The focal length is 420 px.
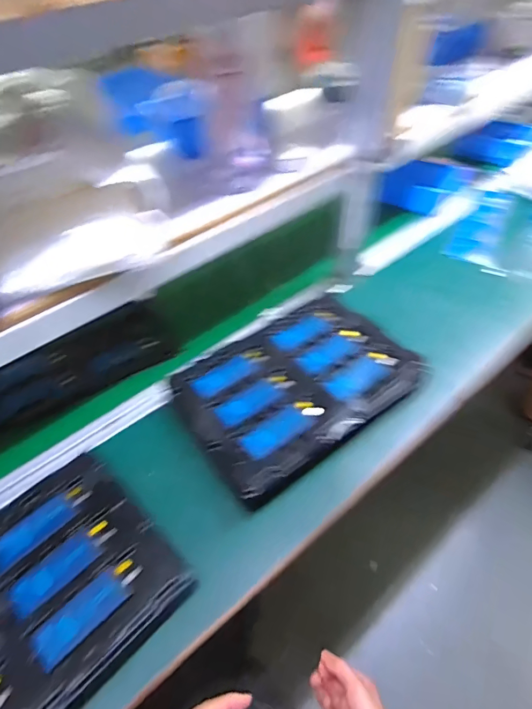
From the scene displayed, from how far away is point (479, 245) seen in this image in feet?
2.88

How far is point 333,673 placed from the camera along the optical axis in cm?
50.5

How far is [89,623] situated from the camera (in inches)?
17.02

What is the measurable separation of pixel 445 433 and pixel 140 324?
0.86 metres

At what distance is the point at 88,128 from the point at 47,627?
0.65 m

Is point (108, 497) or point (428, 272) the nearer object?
point (108, 497)

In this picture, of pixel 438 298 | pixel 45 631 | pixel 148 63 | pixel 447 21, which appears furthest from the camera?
pixel 447 21

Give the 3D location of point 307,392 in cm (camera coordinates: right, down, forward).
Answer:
(5.9, 5.5, 60.4)

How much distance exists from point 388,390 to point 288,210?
1.081 feet

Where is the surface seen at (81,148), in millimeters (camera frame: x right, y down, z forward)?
(-277, -310, 634)

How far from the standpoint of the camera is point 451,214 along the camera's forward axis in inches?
37.68

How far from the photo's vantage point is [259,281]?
3.135 ft

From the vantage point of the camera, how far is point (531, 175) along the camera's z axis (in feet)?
3.37

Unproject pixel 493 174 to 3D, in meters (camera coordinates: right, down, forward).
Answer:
(0.555, -0.441, 1.030)

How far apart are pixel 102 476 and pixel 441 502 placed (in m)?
0.98

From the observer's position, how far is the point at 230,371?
0.63 meters

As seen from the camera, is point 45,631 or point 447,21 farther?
point 447,21

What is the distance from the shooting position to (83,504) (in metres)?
0.52

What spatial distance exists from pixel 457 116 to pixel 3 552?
1.00 m

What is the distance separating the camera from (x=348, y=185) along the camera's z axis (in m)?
0.70

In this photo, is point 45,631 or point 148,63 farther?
point 148,63

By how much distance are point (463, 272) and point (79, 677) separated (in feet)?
2.81

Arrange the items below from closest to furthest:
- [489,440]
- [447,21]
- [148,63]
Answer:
[148,63] → [447,21] → [489,440]
